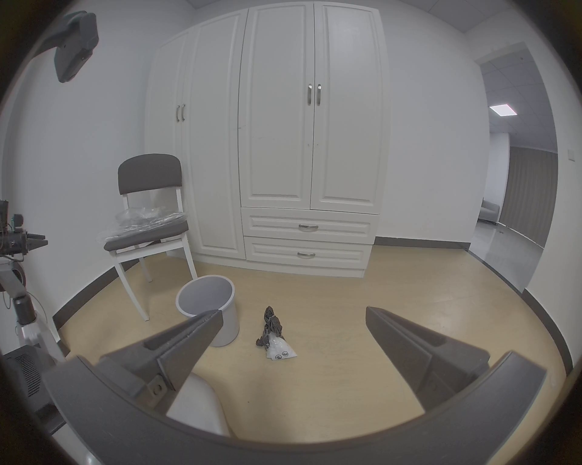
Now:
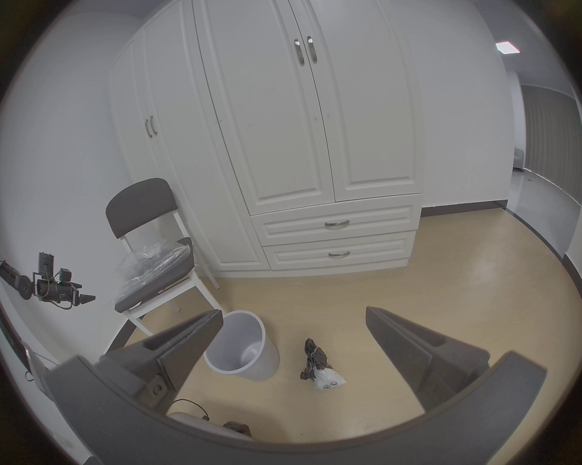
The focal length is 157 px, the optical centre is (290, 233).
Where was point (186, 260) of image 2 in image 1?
[183, 223]
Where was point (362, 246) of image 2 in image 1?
[326, 251]
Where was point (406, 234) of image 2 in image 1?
[363, 247]
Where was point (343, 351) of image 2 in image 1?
[297, 331]
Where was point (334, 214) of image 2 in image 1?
[307, 219]
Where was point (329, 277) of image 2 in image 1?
[295, 275]
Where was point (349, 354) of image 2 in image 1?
[302, 335]
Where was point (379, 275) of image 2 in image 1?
[337, 280]
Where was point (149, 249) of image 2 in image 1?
[146, 212]
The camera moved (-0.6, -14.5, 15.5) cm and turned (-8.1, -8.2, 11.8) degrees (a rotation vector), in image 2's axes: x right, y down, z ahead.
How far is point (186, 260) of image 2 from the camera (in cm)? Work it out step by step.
Same point in image 1: (183, 223)
Lens distortion: too large to triangulate
Depth by eye ≈ 53.0 cm
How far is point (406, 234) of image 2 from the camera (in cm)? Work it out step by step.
Same point in image 1: (363, 247)
Lens distortion: too large to triangulate
Depth by eye ≈ 65.9 cm
